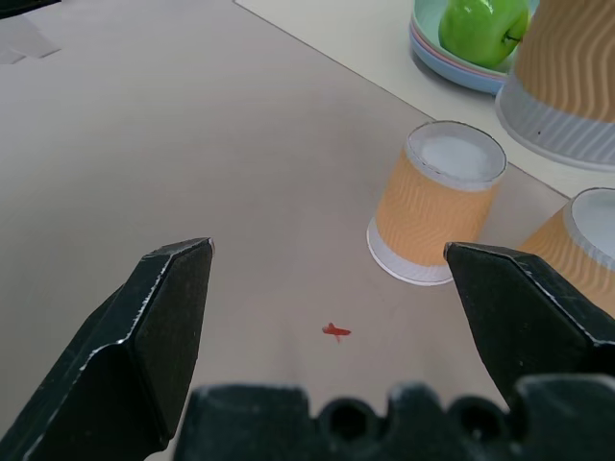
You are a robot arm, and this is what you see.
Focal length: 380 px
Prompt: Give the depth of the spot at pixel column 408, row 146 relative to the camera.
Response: ~8.3 in

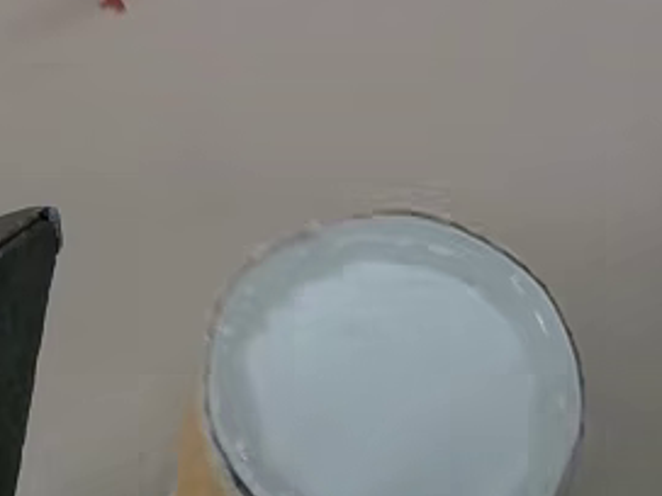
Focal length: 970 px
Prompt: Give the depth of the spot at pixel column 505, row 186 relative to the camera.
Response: ~10.2 in

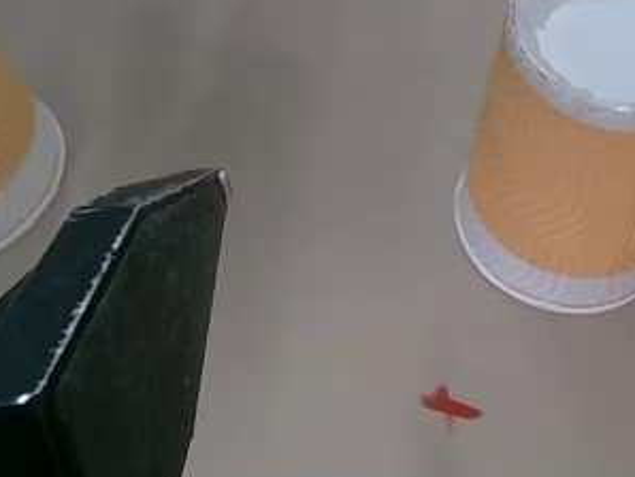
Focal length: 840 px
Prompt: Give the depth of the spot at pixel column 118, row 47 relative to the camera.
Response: ~12.4 in

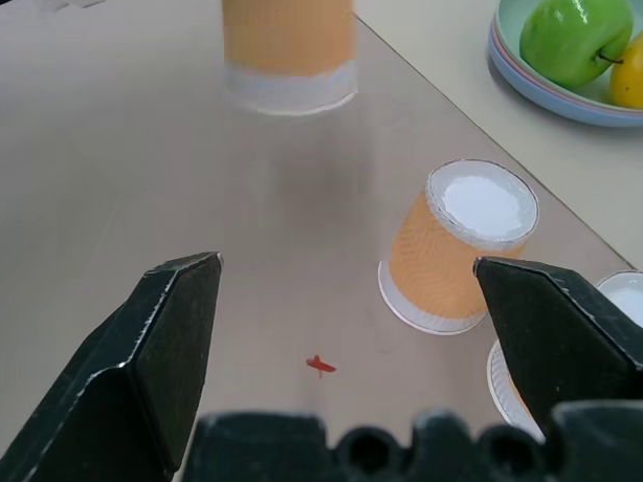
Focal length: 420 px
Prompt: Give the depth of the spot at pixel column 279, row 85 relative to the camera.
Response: ~8.0 in

